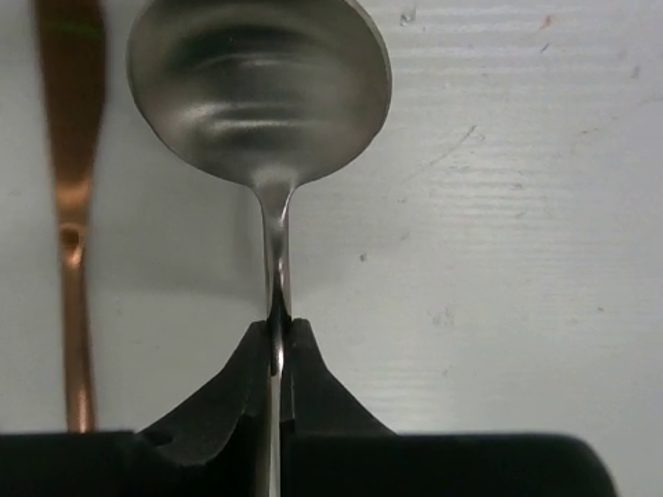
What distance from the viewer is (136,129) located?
130 mm

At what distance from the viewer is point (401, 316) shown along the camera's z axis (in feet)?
0.550

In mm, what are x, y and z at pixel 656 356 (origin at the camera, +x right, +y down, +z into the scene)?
(110, 37, 189)

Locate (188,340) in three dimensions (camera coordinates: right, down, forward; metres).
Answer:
(-0.043, 0.028, 0.163)

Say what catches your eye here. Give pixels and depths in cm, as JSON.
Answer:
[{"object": "table", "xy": [549, 203], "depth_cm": 15.3}, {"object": "copper knife", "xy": [69, 134], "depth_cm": 12.8}, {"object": "silver spoon", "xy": [260, 65], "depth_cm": 11.7}]

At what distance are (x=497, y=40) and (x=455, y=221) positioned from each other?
4.7 cm

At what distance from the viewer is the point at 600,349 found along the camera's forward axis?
184 mm

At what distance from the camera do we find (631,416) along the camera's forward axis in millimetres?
203

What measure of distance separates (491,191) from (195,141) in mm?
79

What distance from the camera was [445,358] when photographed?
17.8cm

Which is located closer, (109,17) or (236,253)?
(109,17)

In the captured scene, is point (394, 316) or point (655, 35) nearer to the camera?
point (655, 35)

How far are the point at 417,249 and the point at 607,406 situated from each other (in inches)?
4.05

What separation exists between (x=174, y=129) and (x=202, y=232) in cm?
3.2

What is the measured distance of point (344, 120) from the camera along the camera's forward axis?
125 mm

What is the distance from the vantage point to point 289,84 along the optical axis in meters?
0.120

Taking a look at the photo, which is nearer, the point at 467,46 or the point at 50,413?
the point at 467,46

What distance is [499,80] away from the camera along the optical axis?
0.134 meters
